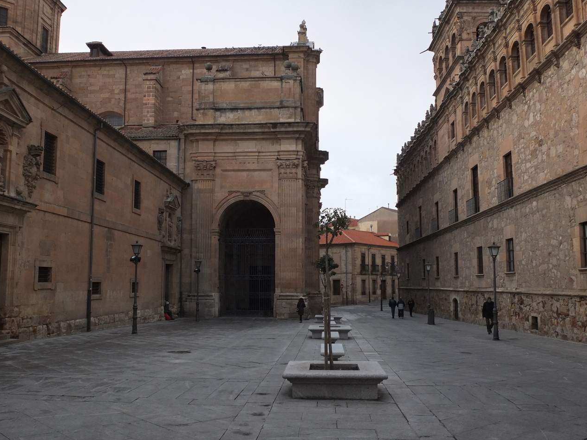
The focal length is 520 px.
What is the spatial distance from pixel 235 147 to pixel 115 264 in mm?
11326

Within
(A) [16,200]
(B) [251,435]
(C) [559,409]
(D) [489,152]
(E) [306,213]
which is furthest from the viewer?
(E) [306,213]

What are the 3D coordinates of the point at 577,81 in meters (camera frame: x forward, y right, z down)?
(15.80, 8.37, -4.07)

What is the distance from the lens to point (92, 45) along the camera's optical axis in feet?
115

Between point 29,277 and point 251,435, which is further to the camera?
point 29,277

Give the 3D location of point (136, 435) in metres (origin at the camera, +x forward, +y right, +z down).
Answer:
(5.08, -1.57, 2.15)

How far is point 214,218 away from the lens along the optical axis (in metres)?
28.6

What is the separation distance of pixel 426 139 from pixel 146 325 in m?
22.9

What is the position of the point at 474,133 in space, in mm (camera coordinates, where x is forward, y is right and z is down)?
(24964, 8516, -4071)

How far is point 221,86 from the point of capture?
2938cm

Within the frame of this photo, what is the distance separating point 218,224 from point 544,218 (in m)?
16.4

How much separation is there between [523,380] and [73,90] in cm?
3266

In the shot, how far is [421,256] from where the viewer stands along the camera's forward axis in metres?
36.7

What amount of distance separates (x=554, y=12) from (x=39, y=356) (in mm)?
17713

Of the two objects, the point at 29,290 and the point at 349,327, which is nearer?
the point at 29,290

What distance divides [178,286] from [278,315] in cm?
570

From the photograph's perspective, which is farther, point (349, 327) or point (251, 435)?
point (349, 327)

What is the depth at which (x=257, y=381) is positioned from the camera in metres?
8.25

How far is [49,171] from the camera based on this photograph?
15.6 m

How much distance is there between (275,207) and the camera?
93.2 feet

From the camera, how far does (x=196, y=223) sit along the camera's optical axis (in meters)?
28.6

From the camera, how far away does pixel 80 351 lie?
1182 centimetres

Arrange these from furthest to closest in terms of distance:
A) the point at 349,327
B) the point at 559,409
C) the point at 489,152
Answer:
1. the point at 489,152
2. the point at 349,327
3. the point at 559,409
